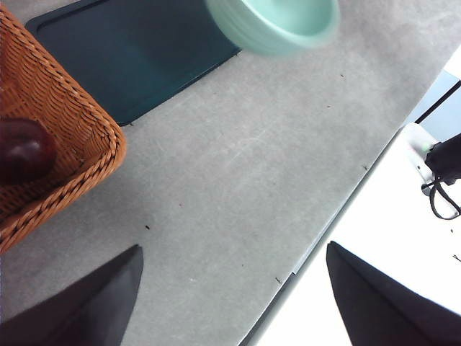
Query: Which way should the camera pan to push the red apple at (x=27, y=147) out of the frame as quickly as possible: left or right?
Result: Right
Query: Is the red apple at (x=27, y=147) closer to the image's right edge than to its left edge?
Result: No
